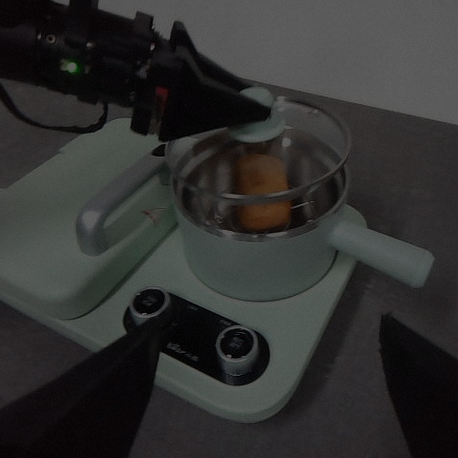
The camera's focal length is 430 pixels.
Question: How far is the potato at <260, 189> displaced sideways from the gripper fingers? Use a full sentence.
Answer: Measured sideways from the fingers, the position of the potato at <260, 189> is 0.7 cm left.

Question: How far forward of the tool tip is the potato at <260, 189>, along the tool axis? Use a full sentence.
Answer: Along the gripper's pointing direction, the potato at <260, 189> lies ahead of the fingertips by 25.2 cm.

